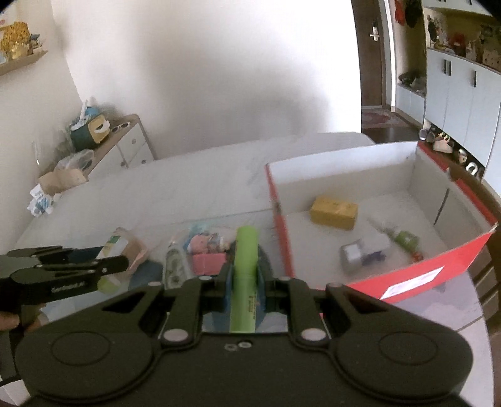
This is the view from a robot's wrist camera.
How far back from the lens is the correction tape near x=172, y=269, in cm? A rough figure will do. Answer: 33 centimetres or so.
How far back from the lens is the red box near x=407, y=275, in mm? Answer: 177 millimetres.
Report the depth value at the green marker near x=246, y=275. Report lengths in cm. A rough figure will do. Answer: 13 centimetres from the camera.
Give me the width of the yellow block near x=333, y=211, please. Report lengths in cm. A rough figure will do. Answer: Probably around 4 centimetres.
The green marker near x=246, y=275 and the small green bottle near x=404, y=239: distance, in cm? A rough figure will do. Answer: Estimated: 27 centimetres.
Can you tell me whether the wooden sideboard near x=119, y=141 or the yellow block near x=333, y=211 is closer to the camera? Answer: The closer one is the yellow block.
